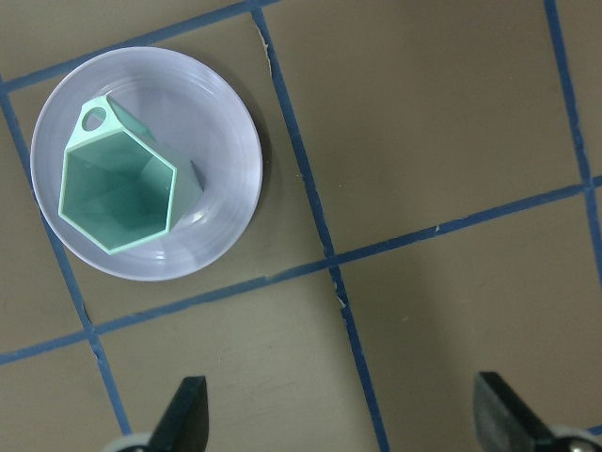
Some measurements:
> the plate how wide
7.9in.
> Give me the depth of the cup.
14.5in.
